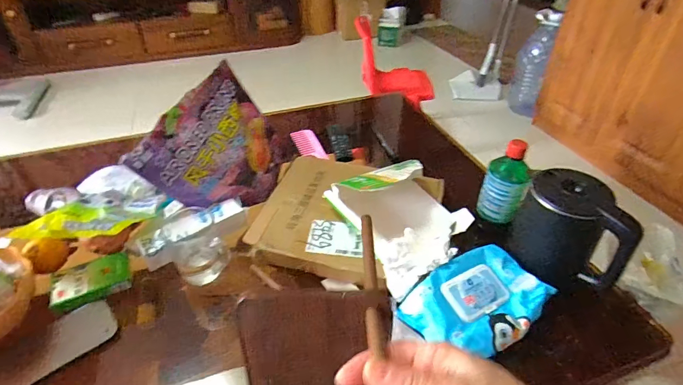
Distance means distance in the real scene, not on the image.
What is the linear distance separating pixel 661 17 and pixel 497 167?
1180 millimetres

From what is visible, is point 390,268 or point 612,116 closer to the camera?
point 390,268

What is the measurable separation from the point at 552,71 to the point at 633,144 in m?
0.542

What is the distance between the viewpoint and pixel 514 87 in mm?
2129

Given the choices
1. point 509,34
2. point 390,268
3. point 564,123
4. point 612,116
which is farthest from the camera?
point 509,34

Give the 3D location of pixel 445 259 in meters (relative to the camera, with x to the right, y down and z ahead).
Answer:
(0.152, 0.097, 0.565)

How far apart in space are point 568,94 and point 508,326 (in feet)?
5.315

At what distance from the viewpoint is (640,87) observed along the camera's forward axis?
4.737ft

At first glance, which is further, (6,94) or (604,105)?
(6,94)

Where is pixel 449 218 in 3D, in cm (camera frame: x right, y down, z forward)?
(18.7, 4.4, 66.8)

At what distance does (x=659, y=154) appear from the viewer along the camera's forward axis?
144.3 centimetres

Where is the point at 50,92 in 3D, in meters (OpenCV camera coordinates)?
(-1.677, -0.575, 2.231)

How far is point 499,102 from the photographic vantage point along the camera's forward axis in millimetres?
2173

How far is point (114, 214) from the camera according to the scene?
2.217 feet

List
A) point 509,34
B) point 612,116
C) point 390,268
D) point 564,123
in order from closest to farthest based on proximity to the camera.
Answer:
1. point 390,268
2. point 612,116
3. point 564,123
4. point 509,34

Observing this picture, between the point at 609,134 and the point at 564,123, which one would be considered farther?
the point at 564,123

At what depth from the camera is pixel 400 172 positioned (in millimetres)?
680

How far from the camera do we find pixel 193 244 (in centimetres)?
61.2

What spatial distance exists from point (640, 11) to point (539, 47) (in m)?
0.548

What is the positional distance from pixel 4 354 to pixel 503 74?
8.150 ft

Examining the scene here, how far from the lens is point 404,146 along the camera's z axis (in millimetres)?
1128

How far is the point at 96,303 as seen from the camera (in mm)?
593

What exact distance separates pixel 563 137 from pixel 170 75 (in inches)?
91.11
